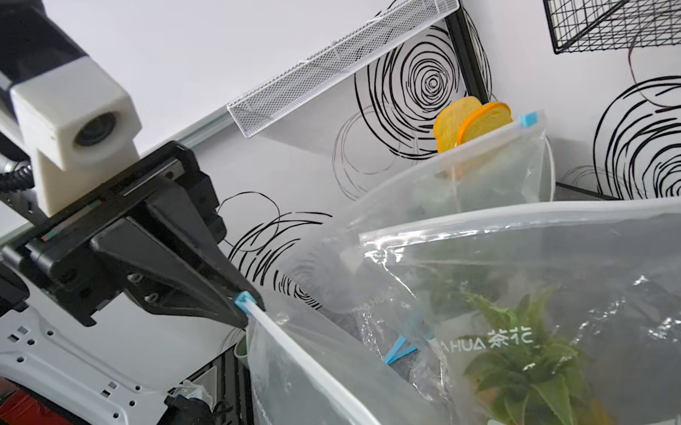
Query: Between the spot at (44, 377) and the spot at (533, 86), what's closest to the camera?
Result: The spot at (44, 377)
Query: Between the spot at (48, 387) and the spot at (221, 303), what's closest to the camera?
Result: The spot at (221, 303)
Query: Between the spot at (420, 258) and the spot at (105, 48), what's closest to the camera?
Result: The spot at (420, 258)
